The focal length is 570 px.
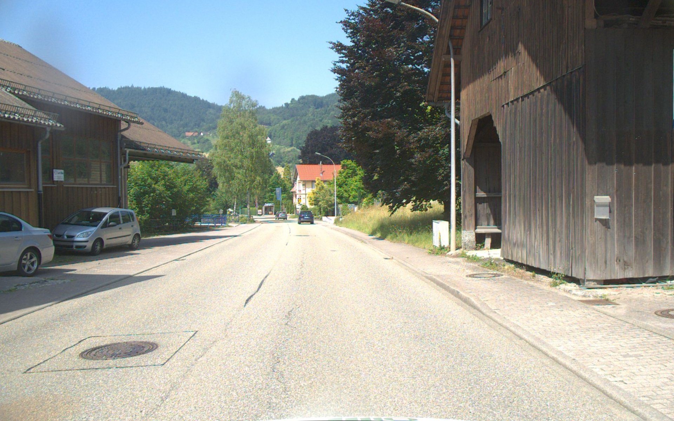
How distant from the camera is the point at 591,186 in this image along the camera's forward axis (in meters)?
9.37

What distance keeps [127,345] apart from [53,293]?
5203mm

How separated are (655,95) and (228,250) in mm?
16375

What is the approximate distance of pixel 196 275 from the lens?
44.5 ft

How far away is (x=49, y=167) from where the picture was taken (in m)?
21.1

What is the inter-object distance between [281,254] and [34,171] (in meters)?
7.84

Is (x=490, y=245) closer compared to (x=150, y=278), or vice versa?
(x=150, y=278)

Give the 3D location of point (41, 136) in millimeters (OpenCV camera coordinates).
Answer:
(-9098, -2024, 17108)

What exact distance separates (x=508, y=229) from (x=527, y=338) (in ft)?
22.0

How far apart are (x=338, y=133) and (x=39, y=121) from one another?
12.2 metres

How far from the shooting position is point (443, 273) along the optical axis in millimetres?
12961

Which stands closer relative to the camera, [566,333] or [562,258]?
[566,333]

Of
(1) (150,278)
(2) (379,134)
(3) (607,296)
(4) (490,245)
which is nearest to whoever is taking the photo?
(3) (607,296)

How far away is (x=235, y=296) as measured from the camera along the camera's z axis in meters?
9.80

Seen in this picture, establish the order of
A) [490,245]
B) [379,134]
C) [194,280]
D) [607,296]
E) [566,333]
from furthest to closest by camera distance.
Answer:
[379,134] > [490,245] > [194,280] > [607,296] > [566,333]

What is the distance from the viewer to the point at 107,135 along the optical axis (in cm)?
2432

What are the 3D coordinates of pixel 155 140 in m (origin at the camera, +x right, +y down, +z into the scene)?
(-10.15, -3.47, 30.81)

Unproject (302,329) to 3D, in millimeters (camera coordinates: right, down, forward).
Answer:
(-505, 1485, 7185)

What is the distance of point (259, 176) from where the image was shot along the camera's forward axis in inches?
3025

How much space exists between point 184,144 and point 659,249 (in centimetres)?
2926

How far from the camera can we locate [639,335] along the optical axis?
6.47 m

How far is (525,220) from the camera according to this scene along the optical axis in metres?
12.2
